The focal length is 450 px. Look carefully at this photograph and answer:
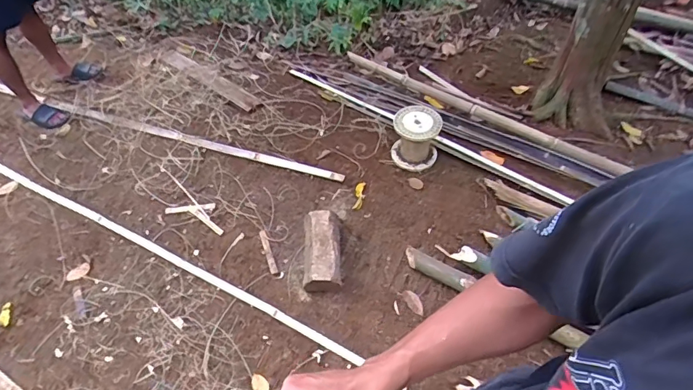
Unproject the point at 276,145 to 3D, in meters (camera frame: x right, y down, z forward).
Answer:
(-0.315, -0.223, 2.045)

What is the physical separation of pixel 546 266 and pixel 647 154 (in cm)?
175.4

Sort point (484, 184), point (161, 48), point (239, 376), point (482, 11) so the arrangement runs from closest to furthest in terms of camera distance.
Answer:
point (239, 376), point (484, 184), point (482, 11), point (161, 48)

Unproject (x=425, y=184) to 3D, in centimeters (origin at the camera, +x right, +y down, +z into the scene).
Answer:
(31.9, -4.3, 183.1)

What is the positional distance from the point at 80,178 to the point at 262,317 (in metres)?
1.094

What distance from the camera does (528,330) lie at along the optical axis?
46.8 centimetres

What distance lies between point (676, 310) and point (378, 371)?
304 millimetres

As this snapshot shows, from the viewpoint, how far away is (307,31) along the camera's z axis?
2.511 metres

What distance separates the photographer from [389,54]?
2438 mm

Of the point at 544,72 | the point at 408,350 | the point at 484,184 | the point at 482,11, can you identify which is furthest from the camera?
the point at 482,11

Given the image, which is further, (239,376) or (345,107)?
(345,107)

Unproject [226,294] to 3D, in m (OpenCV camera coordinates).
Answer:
(-0.430, 0.357, 1.628)

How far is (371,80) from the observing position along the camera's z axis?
2.231 m

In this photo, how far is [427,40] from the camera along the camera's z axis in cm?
231.9

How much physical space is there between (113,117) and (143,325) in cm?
112.6

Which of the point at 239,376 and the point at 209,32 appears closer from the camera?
the point at 239,376

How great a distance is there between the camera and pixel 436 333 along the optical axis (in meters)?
0.479

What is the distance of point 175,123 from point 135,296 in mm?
869

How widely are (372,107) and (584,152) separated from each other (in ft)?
2.962

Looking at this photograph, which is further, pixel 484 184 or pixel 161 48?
pixel 161 48

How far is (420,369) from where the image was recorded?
0.475 m

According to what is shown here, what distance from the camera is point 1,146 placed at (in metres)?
2.123

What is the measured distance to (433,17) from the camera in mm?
2361
